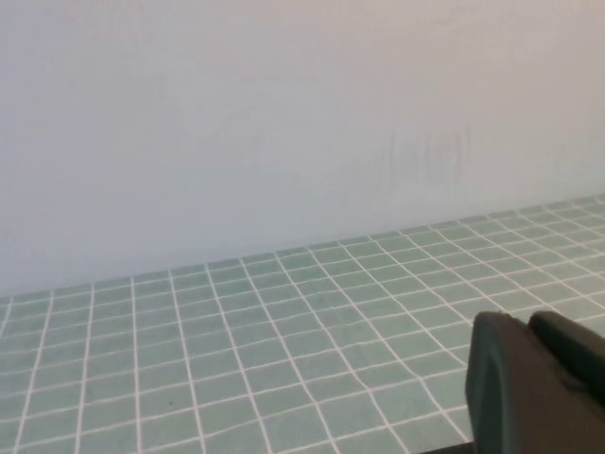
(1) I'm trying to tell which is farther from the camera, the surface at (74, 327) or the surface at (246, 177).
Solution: the surface at (246, 177)
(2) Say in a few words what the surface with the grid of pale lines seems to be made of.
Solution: Tiles, probably ceramic, with grout
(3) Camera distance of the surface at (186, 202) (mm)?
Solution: approximately 758 mm
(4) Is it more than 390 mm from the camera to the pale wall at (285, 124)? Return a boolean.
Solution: true
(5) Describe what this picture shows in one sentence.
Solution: A grey-green tiled surface with pale grout lines meets a plain, pale grey wall, and a dark object, probably part of the gripper, pokes into the lower right corner.
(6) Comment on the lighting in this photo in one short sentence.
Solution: The lighting is soft and fairly even, with no harsh shadows.
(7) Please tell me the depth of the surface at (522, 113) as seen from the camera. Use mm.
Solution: approximately 837 mm
